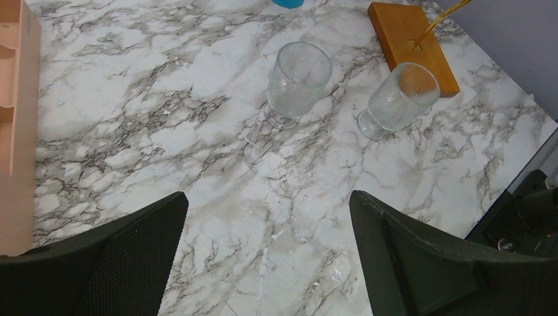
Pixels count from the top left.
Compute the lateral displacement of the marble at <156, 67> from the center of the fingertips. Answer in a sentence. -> The lateral shift required before the jaws line up with the marble at <156, 67> is 6.8 in to the left.
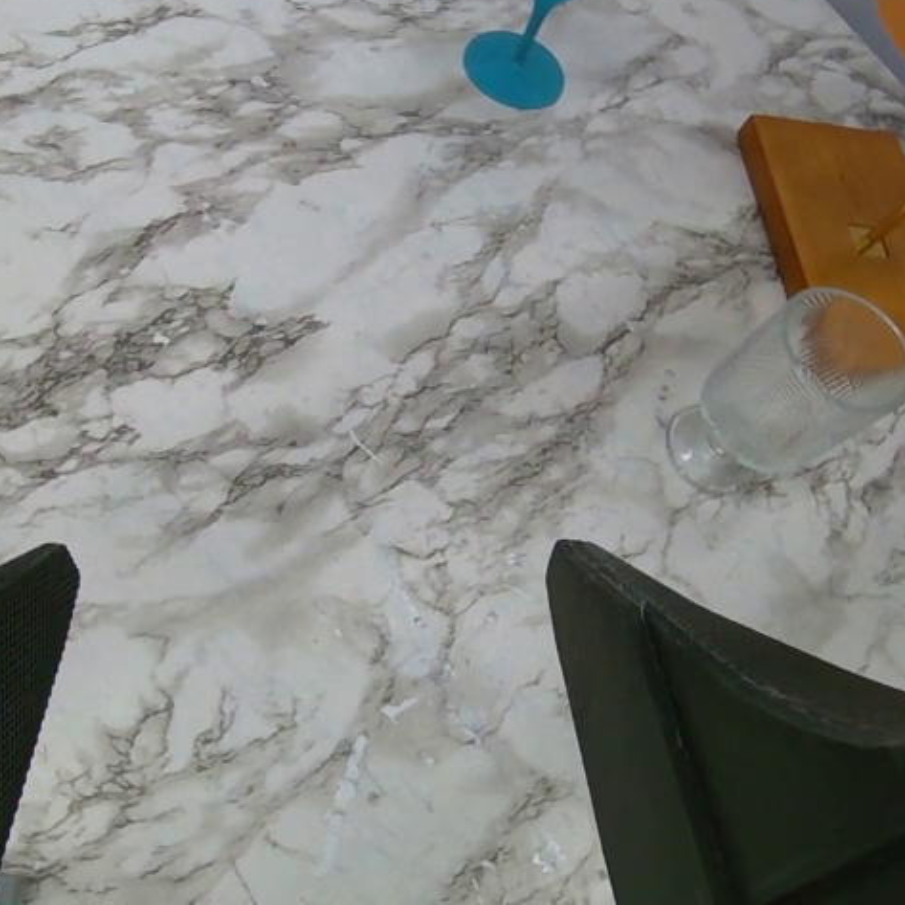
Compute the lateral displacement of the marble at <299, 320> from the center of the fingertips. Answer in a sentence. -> The lateral shift required before the jaws line up with the marble at <299, 320> is 0.7 in to the left.
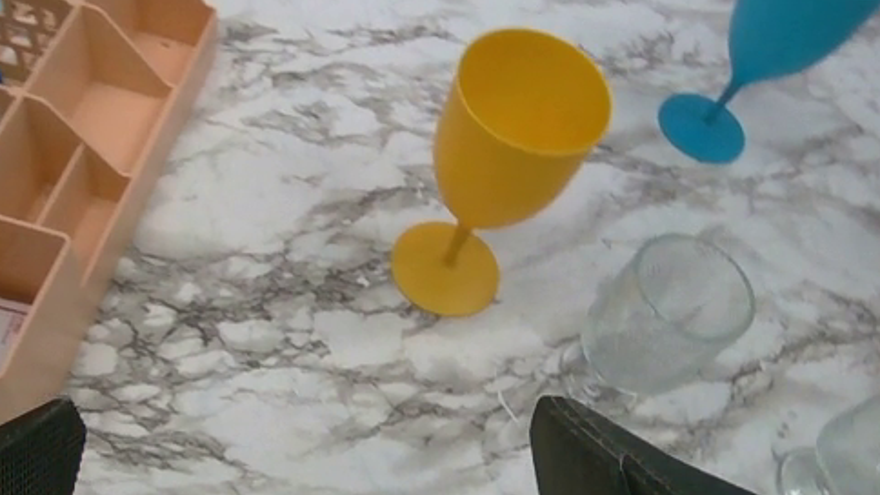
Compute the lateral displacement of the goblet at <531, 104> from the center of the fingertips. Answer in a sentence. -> The lateral shift required before the jaws line up with the goblet at <531, 104> is 4.4 in to the right.
